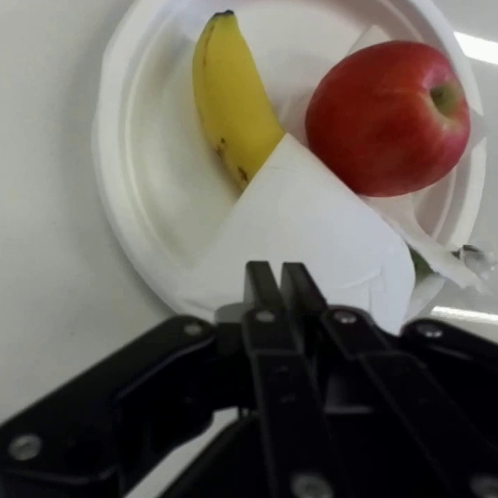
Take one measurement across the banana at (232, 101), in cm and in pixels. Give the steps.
True size ≈ 3.4 cm
Opposite edges: (199, 115), (264, 88)
Apparent size = √((264 − 199)² + (115 − 88)²) = 70 px
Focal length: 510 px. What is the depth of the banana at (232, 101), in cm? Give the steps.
Distance = focal length × true size ÷ apparent size = 510 × 3.4 ÷ 70 = 24.8 cm
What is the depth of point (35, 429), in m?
0.088
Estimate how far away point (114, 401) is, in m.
0.095
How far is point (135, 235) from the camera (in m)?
0.254
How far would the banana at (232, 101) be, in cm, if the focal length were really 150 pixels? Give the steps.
Distance = focal length × true size ÷ apparent size = 150 × 3.4 ÷ 70 = 7.3 cm
